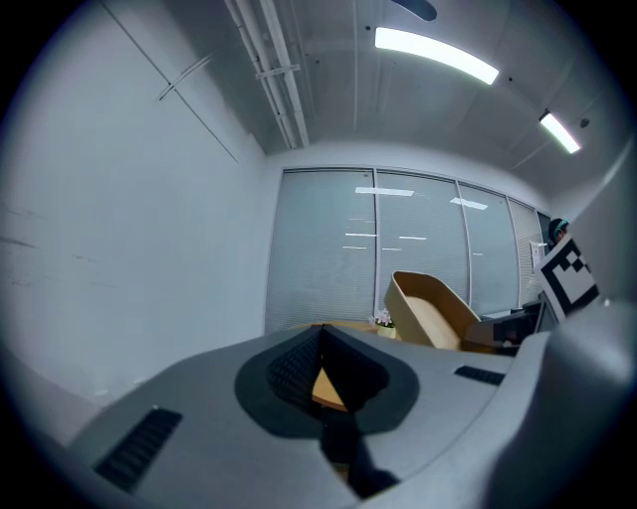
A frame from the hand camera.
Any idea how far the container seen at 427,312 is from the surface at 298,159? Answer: That's roughly 1.83 metres.
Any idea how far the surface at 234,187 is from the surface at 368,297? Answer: That's roughly 1.54 metres.
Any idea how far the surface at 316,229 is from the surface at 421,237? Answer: That's roughly 1.05 metres.
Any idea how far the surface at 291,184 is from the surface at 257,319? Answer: That's roughly 1.44 metres.
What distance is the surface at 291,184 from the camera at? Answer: The camera is 1.52 metres from the surface at 291,184.
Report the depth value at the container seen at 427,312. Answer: 0.20 metres.
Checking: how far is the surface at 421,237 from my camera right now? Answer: 1.32 metres or so.
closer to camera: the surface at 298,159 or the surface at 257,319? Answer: The closer one is the surface at 257,319.
